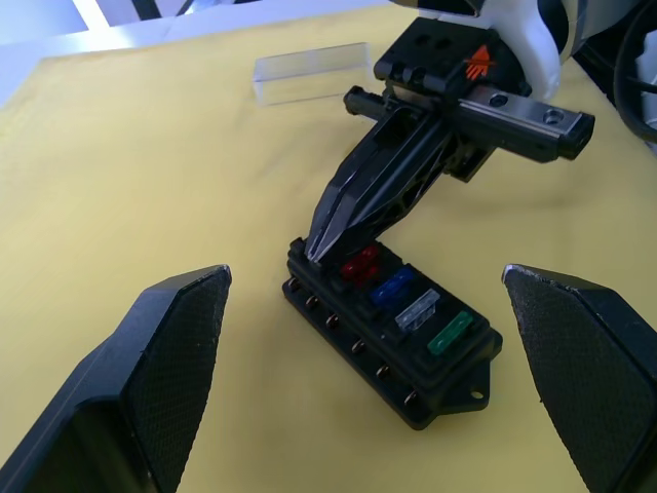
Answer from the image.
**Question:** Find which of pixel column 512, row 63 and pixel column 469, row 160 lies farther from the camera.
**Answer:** Pixel column 469, row 160.

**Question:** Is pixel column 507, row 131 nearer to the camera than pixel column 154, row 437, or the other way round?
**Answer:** Pixel column 154, row 437.

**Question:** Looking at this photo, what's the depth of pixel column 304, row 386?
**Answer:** Approx. 17.1 centimeters.

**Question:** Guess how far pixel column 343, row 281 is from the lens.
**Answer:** Approx. 16.6 centimeters.

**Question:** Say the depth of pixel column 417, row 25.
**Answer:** Approx. 16.8 centimeters.

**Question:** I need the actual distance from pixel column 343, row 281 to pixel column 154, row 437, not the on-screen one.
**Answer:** Approx. 11.0 centimeters.

